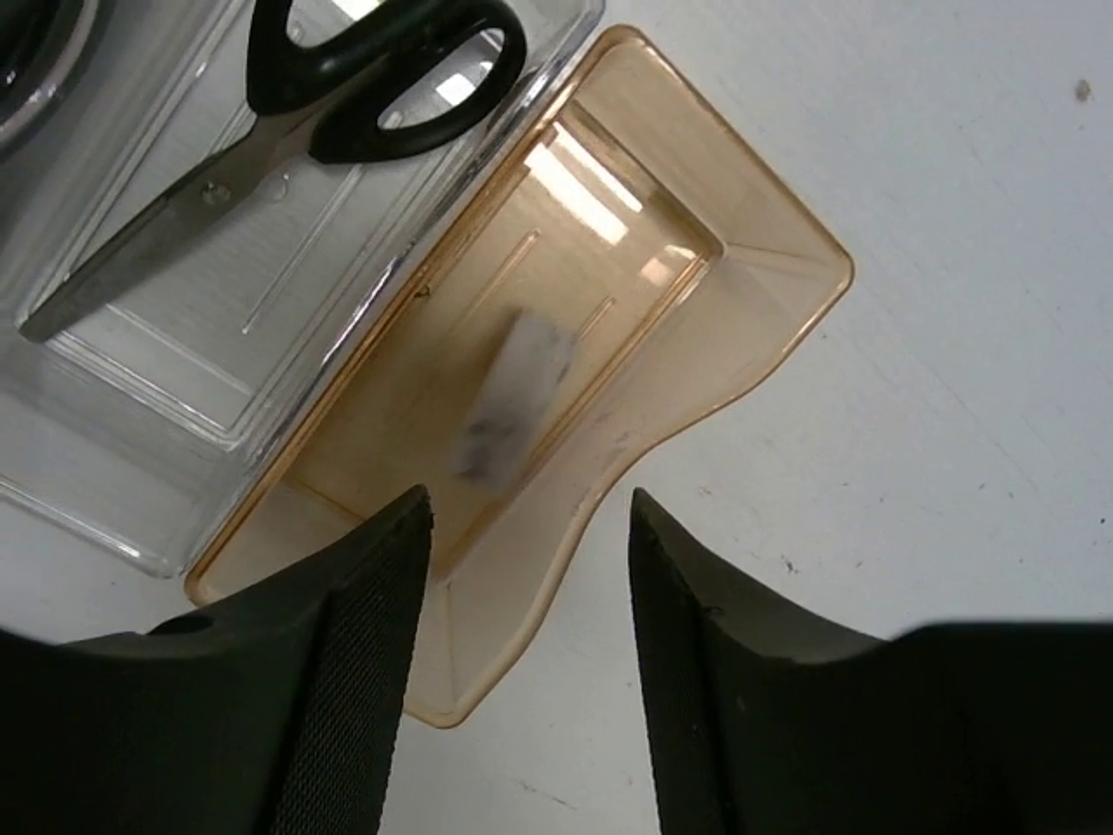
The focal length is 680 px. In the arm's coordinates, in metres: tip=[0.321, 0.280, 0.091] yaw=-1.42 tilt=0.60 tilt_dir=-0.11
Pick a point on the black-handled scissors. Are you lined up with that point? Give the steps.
Black-handled scissors: pixel (319, 100)
Where the gripper would land if lowered vertically: (497, 406)
Offset right in the picture ≈ -0.043 m
Offset up in the picture ≈ 0.085 m
Picture right, in the arm's axes = (cos(yaw), sin(yaw)) = (cos(-1.42), sin(-1.42)) = (0.150, -0.989)
Picture up, in the arm's axes = (-sin(yaw), cos(yaw)) = (0.989, 0.150)
Move = offset right × picture right + offset up × picture up = -0.043 × (0.150, -0.989) + 0.085 × (0.989, 0.150) = (0.078, 0.055) m
Target = tip + move = (0.321, 0.280) + (0.078, 0.055) = (0.399, 0.335) m
Length of the move = √(0.078² + 0.055²) = 0.095 m
Lined up (within 0.02 m)? 0.095 ≥ 0.02, so no
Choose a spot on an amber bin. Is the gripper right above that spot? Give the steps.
Amber bin: pixel (632, 221)
Where the gripper would land if lowered vertically: (497, 406)
Offset right in the picture ≈ 0.043 m
Offset up in the picture ≈ 0.058 m
Picture right, in the arm's axes = (cos(yaw), sin(yaw)) = (cos(-1.42), sin(-1.42)) = (0.150, -0.989)
Picture up, in the arm's axes = (-sin(yaw), cos(yaw)) = (0.989, 0.150)
Move = offset right × picture right + offset up × picture up = 0.043 × (0.150, -0.989) + 0.058 × (0.989, 0.150) = (0.064, -0.034) m
Target = tip + move = (0.321, 0.280) + (0.064, -0.034) = (0.385, 0.246) m
Length of the move = √(0.064² + (-0.034)²) = 0.072 m
Lined up (within 0.02 m)? 0.072 ≥ 0.02, so no
